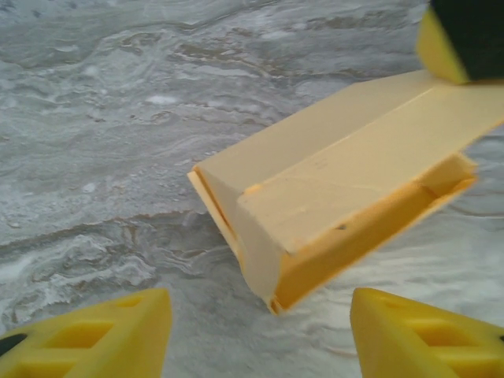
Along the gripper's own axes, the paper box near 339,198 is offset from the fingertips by 2 cm to the right, 3 cm up and 2 cm forward.
